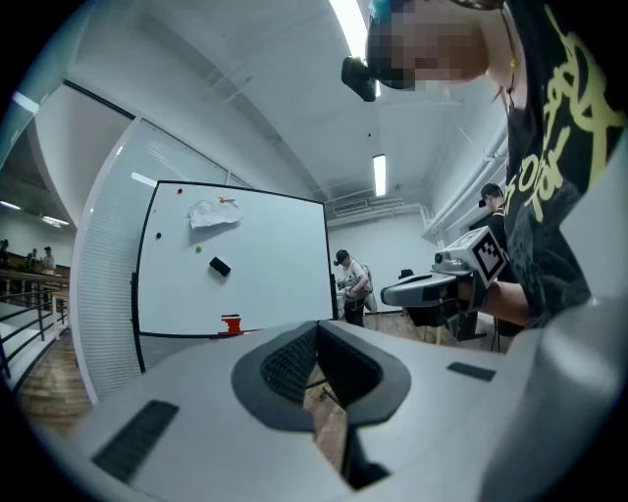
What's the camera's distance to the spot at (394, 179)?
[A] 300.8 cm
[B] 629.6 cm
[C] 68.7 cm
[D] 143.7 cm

[A]

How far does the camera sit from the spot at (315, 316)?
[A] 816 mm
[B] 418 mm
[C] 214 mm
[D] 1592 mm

[A]

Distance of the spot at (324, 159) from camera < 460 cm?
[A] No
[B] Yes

[B]

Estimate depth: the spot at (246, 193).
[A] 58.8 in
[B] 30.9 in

[B]

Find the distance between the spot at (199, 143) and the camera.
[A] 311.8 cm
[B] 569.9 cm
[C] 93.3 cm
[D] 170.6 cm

[C]

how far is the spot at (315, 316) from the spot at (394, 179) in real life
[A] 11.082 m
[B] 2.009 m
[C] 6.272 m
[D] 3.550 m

[D]

